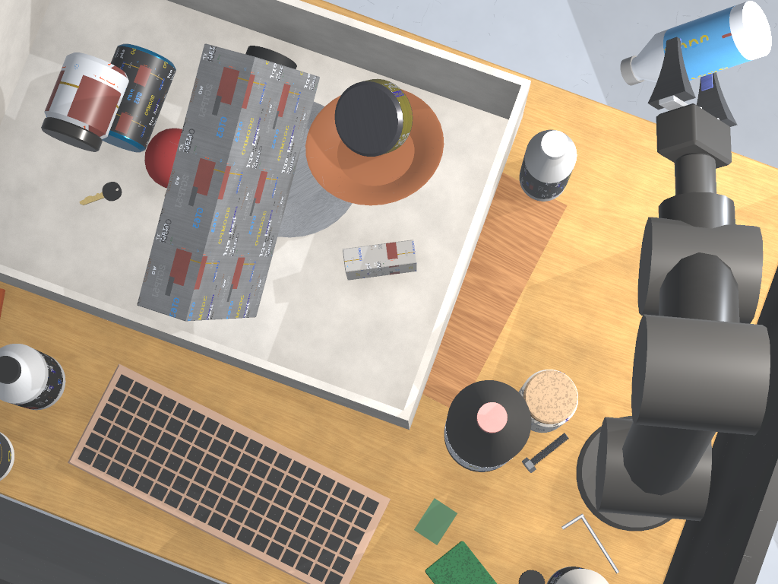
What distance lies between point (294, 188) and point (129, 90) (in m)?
0.22

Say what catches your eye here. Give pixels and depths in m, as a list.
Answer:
- can [373, 117]: 1.894 m
- plate [377, 171]: 1.927 m

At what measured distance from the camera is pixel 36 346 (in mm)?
2018

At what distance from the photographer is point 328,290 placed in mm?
2018

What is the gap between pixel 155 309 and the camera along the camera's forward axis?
5.878ft

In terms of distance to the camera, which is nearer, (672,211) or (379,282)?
(672,211)

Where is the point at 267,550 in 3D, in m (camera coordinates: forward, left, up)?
(1.963, 0.140, -0.299)

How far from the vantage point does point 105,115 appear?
190.5 centimetres

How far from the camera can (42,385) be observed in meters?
1.90

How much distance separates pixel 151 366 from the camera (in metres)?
2.01

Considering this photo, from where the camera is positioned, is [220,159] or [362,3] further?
[362,3]

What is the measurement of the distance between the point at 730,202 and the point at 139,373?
73.1 cm

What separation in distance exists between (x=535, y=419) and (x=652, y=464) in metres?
0.20

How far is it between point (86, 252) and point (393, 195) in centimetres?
39.4

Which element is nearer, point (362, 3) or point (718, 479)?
point (718, 479)

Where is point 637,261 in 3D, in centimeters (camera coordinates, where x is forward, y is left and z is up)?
(201.8, -29.5, 3.6)

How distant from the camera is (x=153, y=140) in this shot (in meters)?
1.98

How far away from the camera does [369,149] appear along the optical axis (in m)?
1.90
